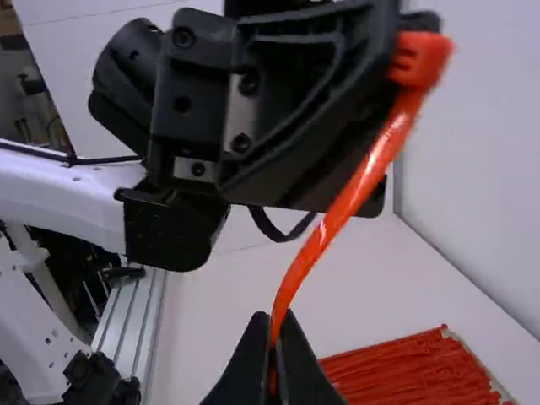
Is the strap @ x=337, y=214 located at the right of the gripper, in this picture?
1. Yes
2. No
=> 1. Yes
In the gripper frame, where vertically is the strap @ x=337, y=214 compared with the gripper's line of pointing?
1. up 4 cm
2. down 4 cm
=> 1. up 4 cm
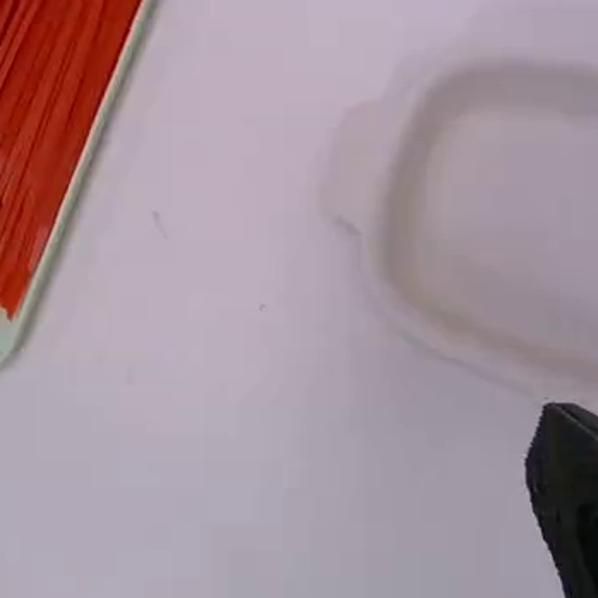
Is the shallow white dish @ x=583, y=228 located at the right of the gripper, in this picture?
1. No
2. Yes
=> 2. Yes
